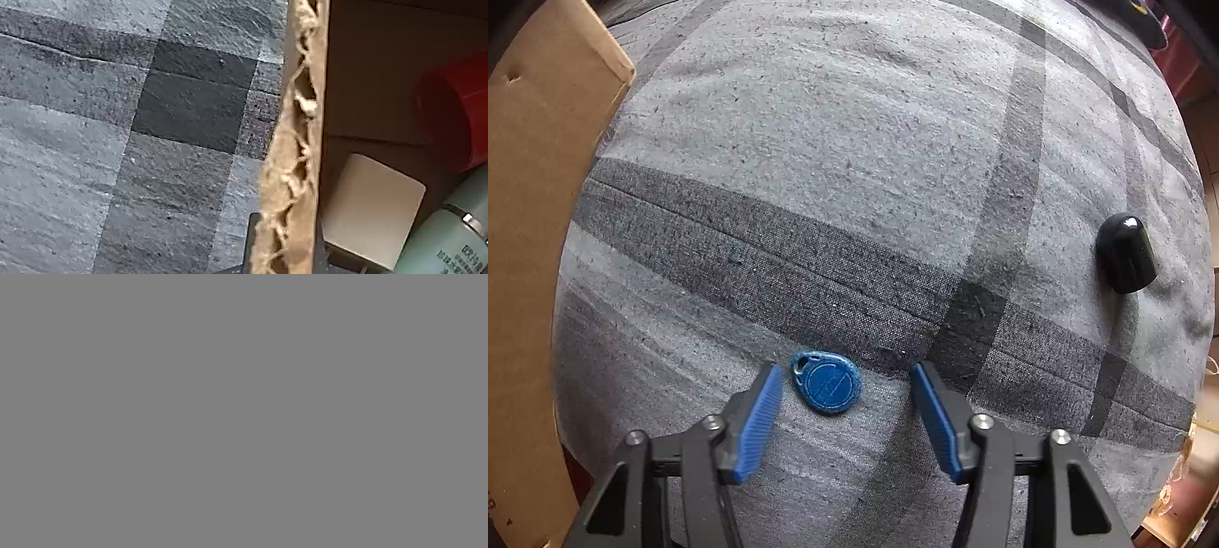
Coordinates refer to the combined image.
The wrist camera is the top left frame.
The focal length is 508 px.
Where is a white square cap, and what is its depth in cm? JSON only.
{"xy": [371, 208], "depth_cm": 16.4}
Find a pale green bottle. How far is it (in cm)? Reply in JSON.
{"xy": [454, 237], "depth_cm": 16.8}
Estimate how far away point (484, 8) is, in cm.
22.0
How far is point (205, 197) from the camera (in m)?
0.192
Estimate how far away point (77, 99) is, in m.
0.203
